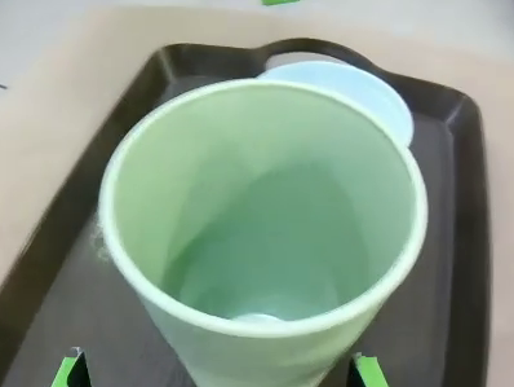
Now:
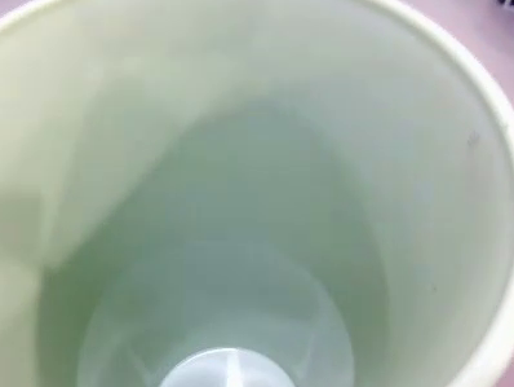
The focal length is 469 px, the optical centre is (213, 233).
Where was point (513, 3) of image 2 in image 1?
out of view
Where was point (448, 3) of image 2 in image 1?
out of view
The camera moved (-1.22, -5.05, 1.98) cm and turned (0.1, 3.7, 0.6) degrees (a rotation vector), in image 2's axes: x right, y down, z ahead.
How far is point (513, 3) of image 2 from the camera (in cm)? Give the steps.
Match in image 1: out of view, so can't triangulate
Depth by eye ≈ 222.0 cm
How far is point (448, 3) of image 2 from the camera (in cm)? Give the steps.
Match in image 1: out of view, so can't triangulate
Depth by eye ≈ 220.8 cm
